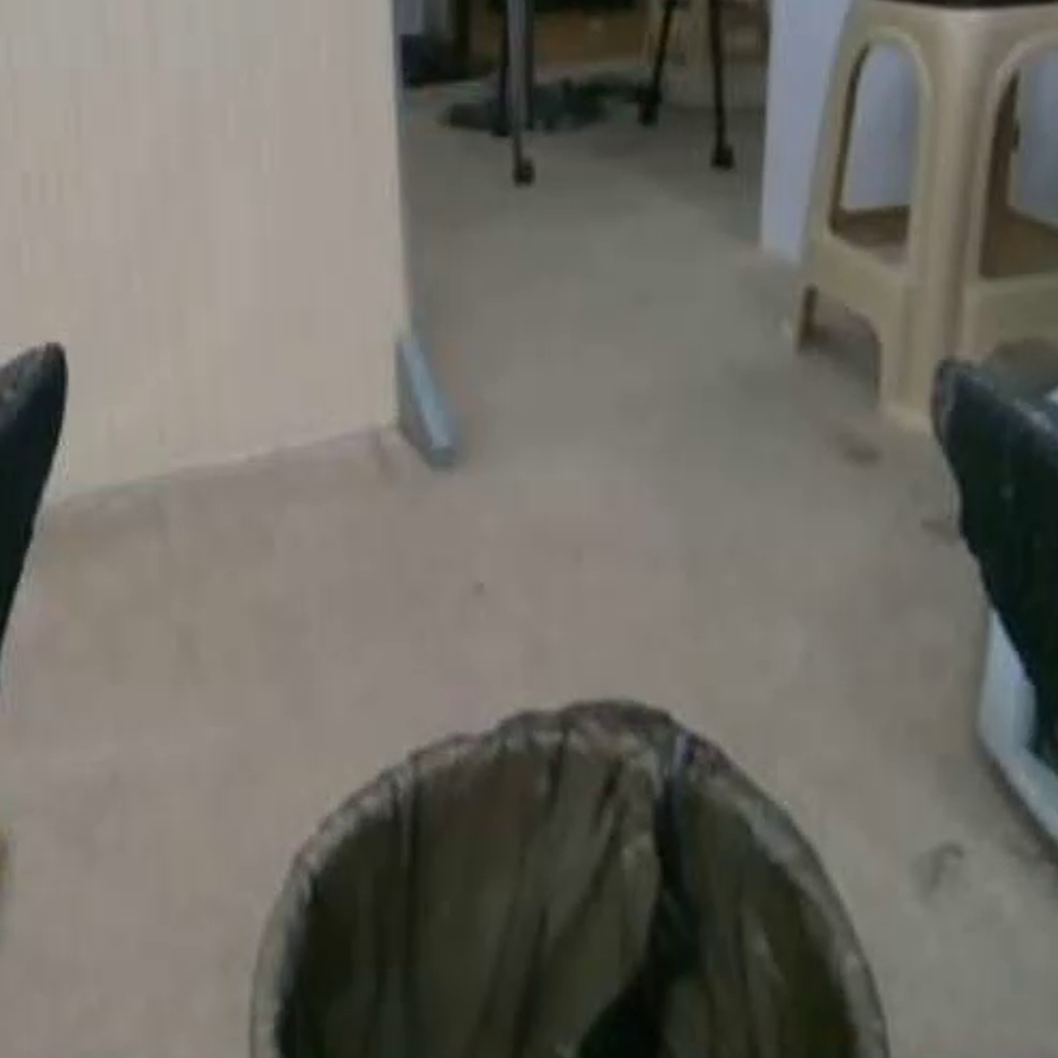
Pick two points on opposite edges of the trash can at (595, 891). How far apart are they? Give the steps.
Real size: about 24.2 cm
Endpoints: (284, 889), (834, 893)
Size in pixels = sqrt((834 - 284)^2 + (893 - 889)^2) = 550 px
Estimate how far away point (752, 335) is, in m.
1.73
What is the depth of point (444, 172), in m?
2.70
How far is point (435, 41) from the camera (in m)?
3.70
